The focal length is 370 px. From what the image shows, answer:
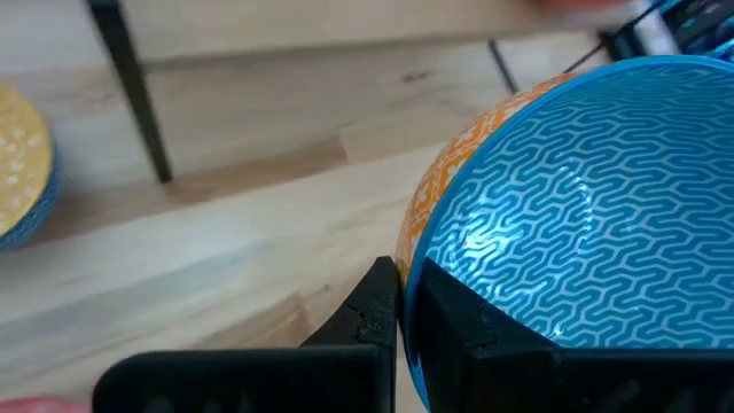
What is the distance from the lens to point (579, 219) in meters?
0.128

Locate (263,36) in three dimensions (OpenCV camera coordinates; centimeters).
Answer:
(-5.4, -8.8, 18.6)

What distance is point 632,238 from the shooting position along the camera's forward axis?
13.0 cm

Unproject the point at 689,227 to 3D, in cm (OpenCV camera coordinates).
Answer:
(11.1, 0.6, 12.7)

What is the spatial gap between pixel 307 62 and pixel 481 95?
8.19 inches

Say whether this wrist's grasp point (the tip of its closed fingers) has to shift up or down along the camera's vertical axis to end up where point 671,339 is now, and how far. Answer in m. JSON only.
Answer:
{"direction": "down", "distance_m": 0.026}

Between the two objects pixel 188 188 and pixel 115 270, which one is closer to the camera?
pixel 115 270

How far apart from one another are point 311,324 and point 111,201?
181 millimetres

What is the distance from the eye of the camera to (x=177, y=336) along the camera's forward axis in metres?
0.271

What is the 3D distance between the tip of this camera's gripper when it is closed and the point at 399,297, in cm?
2.4

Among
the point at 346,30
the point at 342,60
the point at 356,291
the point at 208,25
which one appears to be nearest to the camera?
the point at 356,291

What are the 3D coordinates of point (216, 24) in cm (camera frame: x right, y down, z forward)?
(-7.4, -9.0, 17.7)

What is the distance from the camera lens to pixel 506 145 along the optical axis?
112 millimetres

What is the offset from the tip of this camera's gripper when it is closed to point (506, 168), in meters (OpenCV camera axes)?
(0.032, -0.032, 0.006)

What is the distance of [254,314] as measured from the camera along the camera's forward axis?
0.294 metres

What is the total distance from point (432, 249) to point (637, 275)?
8.0cm

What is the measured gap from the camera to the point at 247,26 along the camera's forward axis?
0.184 m

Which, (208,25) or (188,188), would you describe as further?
(188,188)

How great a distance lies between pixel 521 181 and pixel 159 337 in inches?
10.58

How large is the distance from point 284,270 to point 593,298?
9.29 inches

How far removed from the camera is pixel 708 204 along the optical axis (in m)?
0.125

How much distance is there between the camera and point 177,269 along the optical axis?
0.283 m

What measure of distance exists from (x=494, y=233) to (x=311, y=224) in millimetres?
228

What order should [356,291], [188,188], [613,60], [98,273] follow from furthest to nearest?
1. [613,60]
2. [188,188]
3. [98,273]
4. [356,291]

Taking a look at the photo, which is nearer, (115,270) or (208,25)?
(208,25)

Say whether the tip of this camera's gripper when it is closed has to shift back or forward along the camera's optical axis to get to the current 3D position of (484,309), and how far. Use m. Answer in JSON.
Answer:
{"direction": "back", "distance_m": 0.037}

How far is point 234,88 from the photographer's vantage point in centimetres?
33.9
